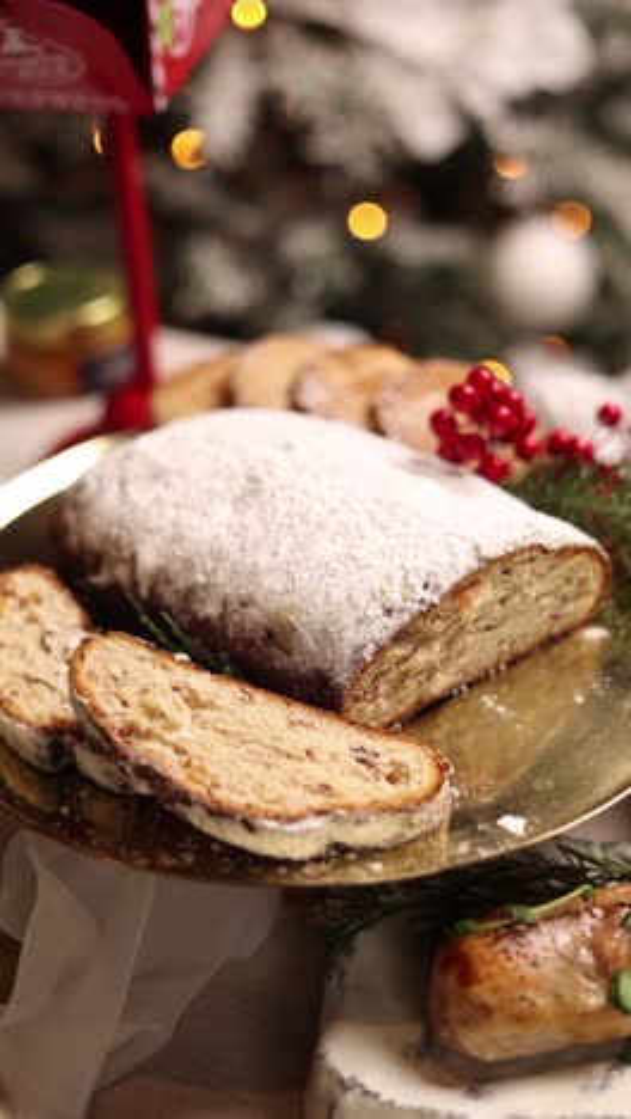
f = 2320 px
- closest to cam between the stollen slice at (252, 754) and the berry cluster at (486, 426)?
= stollen slice
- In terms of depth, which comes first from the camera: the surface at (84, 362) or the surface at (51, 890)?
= surface at (51, 890)
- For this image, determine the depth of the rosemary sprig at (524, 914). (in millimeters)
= 756
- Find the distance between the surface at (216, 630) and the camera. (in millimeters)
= 820
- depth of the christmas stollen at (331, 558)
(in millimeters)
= 813
